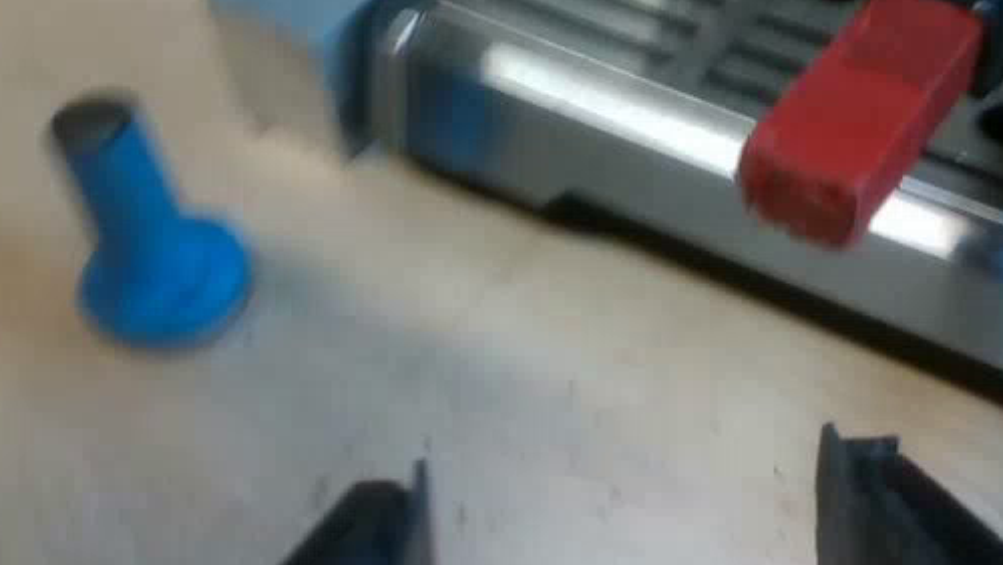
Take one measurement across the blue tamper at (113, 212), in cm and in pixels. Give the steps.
True size: about 7.5 cm
Endpoints: (52, 130), (208, 338)
Apparent size = sqrt((208 - 52)^2 + (338 - 130)^2) = 260 px
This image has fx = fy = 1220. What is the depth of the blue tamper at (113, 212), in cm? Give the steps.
Distance from the camera = focal length * true size / apparent size = 1220 * 7.5 / 260 = 35.2 cm
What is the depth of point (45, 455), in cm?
35.1
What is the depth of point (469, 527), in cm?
32.8
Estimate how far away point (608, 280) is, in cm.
38.8
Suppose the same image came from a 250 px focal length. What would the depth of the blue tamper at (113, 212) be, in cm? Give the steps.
Distance from the camera = focal length * true size / apparent size = 250 * 7.5 / 260 = 7.2 cm
